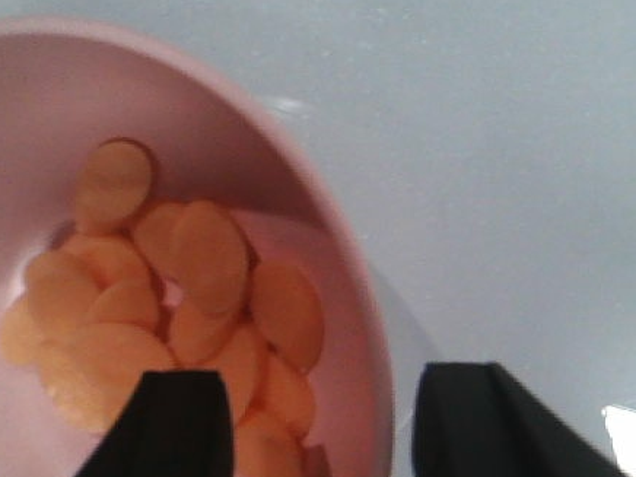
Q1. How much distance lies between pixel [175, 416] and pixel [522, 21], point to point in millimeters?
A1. 116 millimetres

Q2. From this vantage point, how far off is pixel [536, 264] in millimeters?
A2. 163 millimetres

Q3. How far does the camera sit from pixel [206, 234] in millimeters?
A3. 162 millimetres

